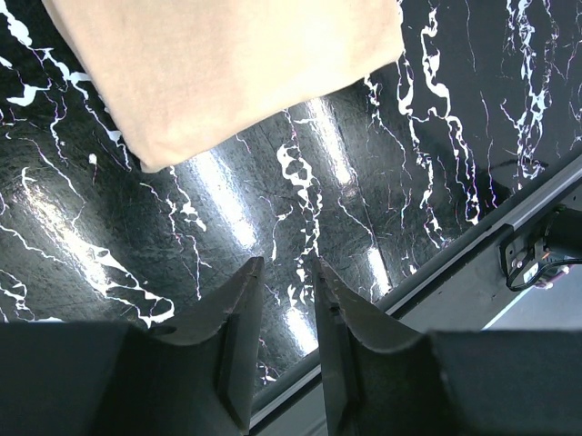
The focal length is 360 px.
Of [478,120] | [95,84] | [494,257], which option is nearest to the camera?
[95,84]

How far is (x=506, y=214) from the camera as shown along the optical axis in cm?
45.5

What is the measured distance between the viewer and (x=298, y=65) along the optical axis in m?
0.258

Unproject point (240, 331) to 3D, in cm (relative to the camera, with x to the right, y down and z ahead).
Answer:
(-1.2, 2.6, 8.2)

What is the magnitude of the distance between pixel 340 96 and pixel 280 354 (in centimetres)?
24.5

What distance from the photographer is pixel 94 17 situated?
0.193 m

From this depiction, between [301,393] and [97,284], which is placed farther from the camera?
[301,393]

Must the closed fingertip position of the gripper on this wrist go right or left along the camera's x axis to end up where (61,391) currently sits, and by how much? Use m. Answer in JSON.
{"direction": "left", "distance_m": 0.017}

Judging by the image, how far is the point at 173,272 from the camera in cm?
27.4

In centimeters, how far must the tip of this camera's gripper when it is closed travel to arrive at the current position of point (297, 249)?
17.1

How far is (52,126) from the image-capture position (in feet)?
0.705

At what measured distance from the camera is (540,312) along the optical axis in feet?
1.831

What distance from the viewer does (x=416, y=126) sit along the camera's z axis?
34.4 cm

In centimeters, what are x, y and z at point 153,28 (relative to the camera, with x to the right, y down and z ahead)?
(-8.1, -11.2, 20.3)

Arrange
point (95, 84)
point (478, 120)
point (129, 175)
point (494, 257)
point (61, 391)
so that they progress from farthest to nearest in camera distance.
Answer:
1. point (494, 257)
2. point (478, 120)
3. point (129, 175)
4. point (95, 84)
5. point (61, 391)

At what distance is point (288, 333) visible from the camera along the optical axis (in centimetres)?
34.1

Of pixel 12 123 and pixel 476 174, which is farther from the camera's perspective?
pixel 476 174

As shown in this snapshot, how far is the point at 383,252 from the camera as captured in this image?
370 mm

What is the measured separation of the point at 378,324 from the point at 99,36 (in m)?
0.214

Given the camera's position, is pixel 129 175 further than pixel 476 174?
No

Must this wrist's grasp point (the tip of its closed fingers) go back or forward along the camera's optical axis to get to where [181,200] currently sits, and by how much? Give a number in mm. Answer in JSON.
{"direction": "forward", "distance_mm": 113}

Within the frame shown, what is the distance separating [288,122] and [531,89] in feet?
1.041

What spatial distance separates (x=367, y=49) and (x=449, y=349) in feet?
0.964

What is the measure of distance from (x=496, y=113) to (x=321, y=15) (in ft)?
0.814

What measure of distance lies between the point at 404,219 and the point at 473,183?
0.106 meters

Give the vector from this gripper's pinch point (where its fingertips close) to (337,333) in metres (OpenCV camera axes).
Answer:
(0.012, 0.005, -0.074)

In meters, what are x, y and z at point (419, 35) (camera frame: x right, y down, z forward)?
(0.115, -0.168, 0.318)
